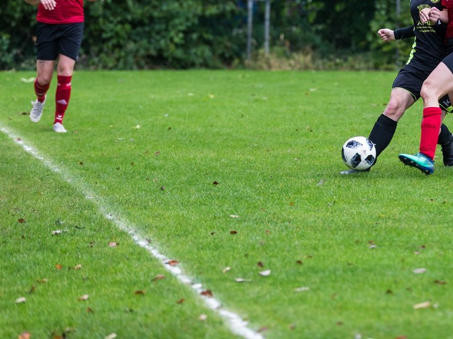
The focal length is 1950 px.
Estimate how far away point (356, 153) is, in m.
15.242
